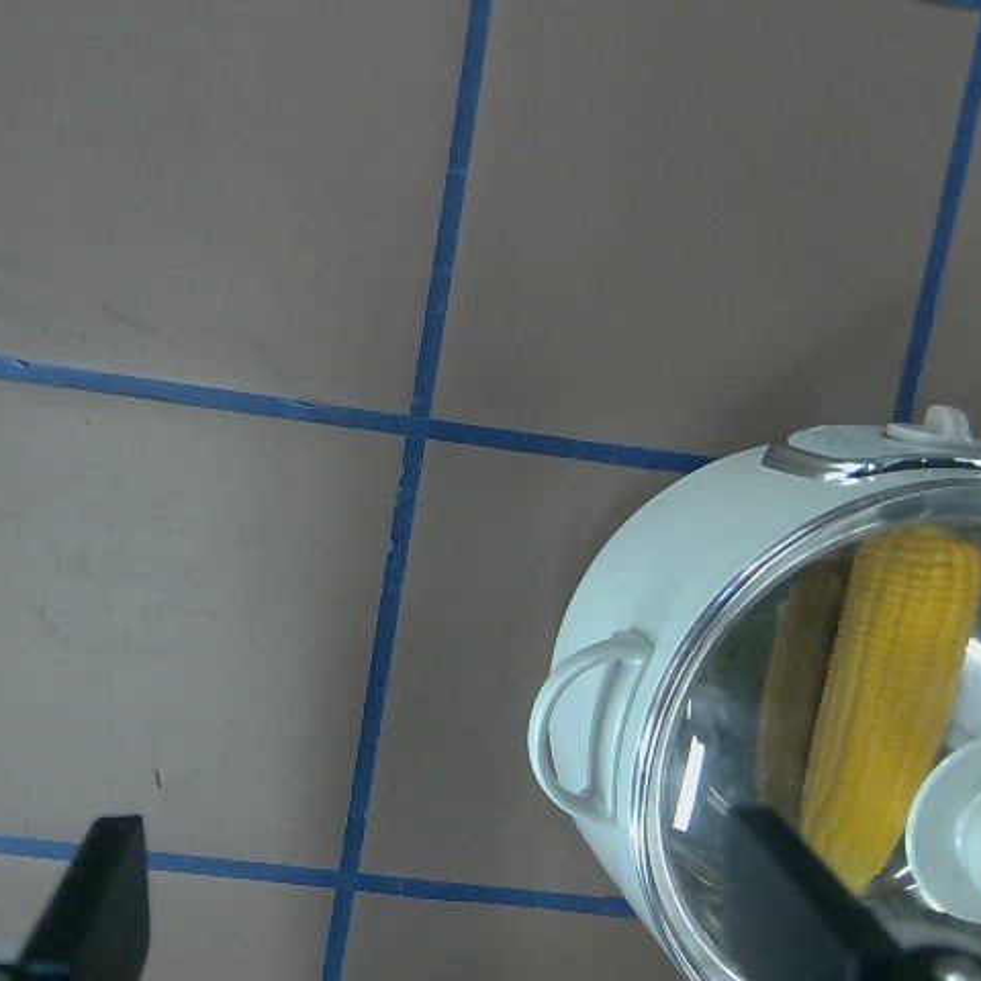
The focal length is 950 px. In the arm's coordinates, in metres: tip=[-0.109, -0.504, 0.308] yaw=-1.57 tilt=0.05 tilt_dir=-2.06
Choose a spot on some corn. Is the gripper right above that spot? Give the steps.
Corn: at (916, 577)
Going straight down, the gripper lands at: (349, 529)
Error right in the picture ≈ 0.229 m
Error up in the picture ≈ -0.008 m
Picture right, in the arm's axes = (cos(yaw), sin(yaw)) = (cos(-1.57), sin(-1.57)) = (0.001, -1.000)
Picture up, in the arm's axes = (-sin(yaw), cos(yaw)) = (1.000, 0.001)
Move = error right × picture right + error up × picture up = 0.229 × (0.001, -1.000) + (-0.008) × (1.000, 0.001) = (-0.008, -0.229) m
New position = tip + move = (-0.109, -0.504) + (-0.008, -0.229) = (-0.117, -0.733) m
Distance to move = √((-0.008)² + (-0.229)²) = 0.229 m
Lined up (within 0.02 m)? 0.229 ≥ 0.02, so no
